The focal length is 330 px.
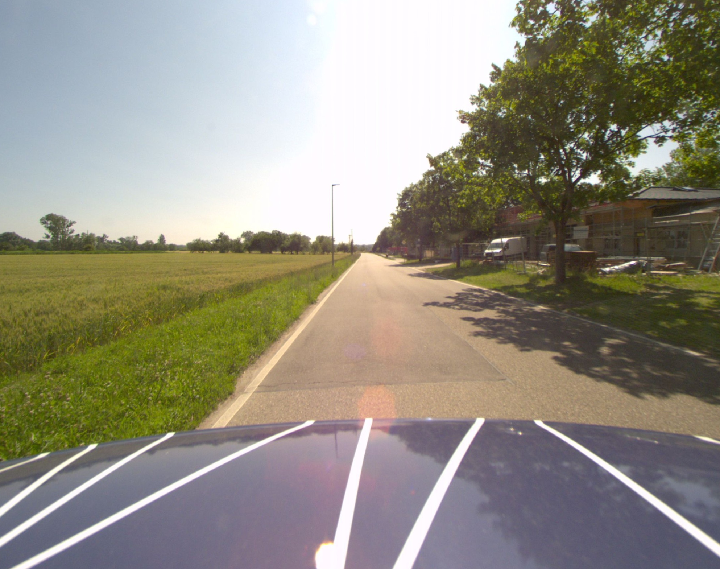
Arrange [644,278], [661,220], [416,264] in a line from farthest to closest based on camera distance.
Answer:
[416,264] > [661,220] > [644,278]

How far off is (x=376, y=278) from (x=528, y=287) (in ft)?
29.5

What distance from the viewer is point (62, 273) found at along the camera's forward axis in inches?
816

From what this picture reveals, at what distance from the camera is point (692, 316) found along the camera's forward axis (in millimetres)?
7505

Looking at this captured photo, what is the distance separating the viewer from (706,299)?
9.31m

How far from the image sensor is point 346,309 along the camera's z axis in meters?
9.70

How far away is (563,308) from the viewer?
9288 mm

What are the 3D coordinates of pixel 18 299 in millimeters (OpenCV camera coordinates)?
(-8901, 355, 8979)

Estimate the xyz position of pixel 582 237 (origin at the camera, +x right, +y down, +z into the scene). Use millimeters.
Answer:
(20843, -4386, 29887)

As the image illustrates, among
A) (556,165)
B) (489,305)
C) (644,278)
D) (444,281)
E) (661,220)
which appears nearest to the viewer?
(489,305)

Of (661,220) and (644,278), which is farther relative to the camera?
(661,220)

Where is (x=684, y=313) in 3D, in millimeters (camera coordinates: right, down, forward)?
(7798, 688, 7780)

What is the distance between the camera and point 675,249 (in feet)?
70.6

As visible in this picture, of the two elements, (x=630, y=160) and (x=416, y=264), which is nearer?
(x=630, y=160)

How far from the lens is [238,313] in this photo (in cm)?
864

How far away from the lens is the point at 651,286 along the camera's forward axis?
11278 mm

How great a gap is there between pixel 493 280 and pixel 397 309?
28.8ft

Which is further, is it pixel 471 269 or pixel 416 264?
pixel 416 264

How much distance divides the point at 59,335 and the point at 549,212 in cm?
1379

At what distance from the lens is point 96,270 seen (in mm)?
23665

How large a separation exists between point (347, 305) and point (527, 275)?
942cm

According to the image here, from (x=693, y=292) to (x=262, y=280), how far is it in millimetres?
15169

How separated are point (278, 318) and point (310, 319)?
0.93 meters
